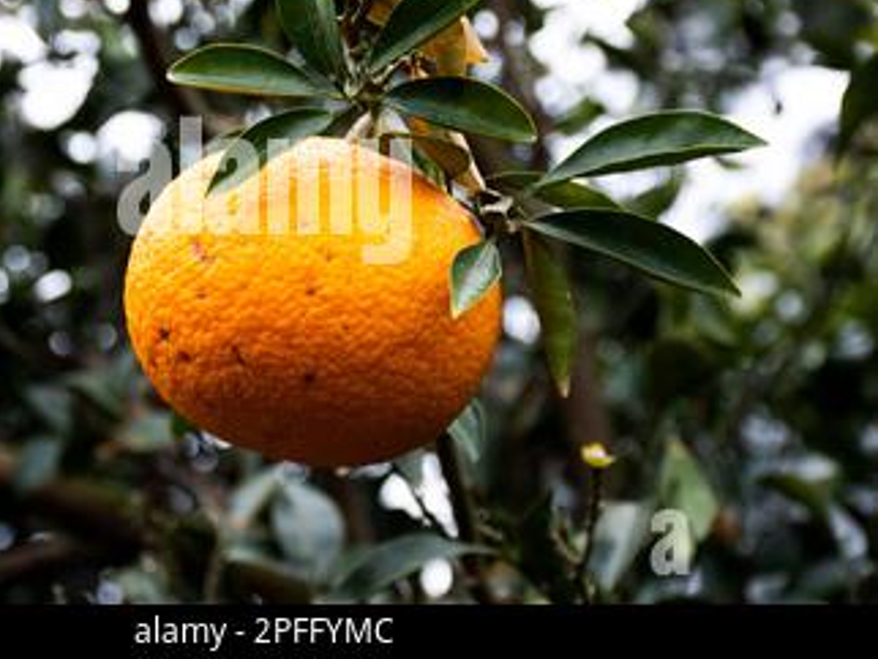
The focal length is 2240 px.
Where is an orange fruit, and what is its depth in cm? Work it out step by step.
Location: (309, 306)
Edge pixels: (129, 268), (494, 344)
Size in pixels = √((494 − 129)² + (344 − 268)²) = 373 px
True size ≈ 8.2 cm
Distance from the camera = focal length × true size / size in pixels = 2240 × 8.2 / 373 = 49.2 cm
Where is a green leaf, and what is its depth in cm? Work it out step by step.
Location: (653, 145)
Edge pixels: (541, 181), (762, 140)
Size in pixels = √((762 − 541)² + (181 − 140)²) = 225 px
True size ≈ 5.1 cm
Distance from the camera = focal length × true size / size in pixels = 2240 × 5.1 / 225 = 50.8 cm
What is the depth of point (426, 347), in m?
0.492
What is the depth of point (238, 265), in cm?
49.1
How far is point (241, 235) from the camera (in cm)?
49.4
